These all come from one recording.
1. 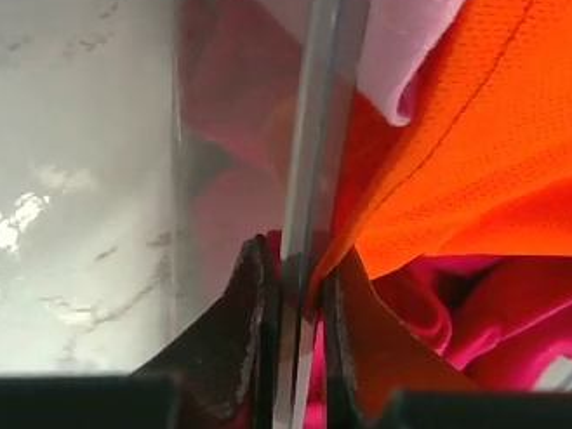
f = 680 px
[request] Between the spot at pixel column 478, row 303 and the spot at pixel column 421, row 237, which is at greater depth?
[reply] The spot at pixel column 478, row 303.
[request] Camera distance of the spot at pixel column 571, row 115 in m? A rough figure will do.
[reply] 0.15 meters.
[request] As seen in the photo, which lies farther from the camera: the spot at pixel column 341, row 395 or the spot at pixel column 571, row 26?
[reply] The spot at pixel column 571, row 26.
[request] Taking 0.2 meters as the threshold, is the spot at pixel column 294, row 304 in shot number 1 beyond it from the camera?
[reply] No.
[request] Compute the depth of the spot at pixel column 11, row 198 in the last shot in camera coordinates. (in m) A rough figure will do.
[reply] 0.18 meters.
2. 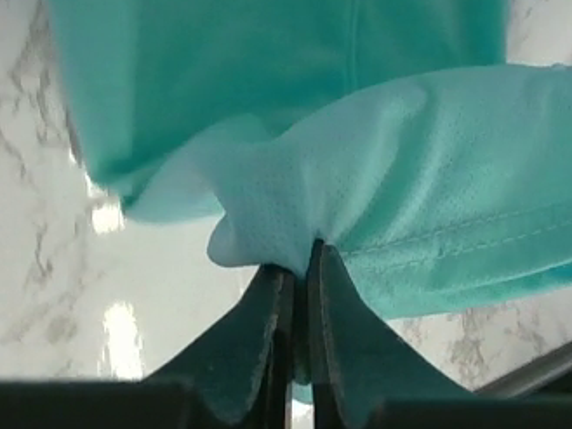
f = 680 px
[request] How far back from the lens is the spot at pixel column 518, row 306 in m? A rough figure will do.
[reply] 0.47 meters.
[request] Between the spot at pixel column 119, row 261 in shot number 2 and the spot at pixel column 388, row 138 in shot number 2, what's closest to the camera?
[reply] The spot at pixel column 388, row 138 in shot number 2.
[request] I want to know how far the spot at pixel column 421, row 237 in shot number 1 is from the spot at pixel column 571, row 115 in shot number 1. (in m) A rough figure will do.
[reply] 0.05 meters.
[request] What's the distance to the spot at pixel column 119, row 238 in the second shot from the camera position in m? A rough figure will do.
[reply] 0.27 meters.
